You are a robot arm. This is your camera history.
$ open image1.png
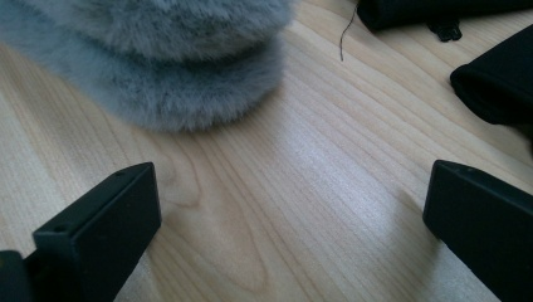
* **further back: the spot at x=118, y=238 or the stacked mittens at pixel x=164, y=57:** The stacked mittens at pixel x=164, y=57
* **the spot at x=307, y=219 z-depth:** 10 centimetres
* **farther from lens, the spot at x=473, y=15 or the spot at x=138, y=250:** The spot at x=473, y=15
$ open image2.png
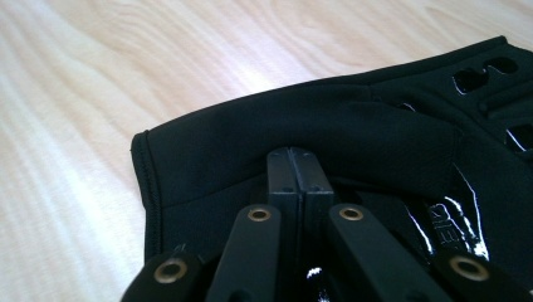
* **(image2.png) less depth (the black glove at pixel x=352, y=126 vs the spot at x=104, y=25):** The black glove at pixel x=352, y=126
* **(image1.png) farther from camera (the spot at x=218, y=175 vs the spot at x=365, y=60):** The spot at x=365, y=60
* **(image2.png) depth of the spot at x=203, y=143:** 10 centimetres
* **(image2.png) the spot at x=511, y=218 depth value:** 9 centimetres
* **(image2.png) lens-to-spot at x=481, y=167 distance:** 10 centimetres
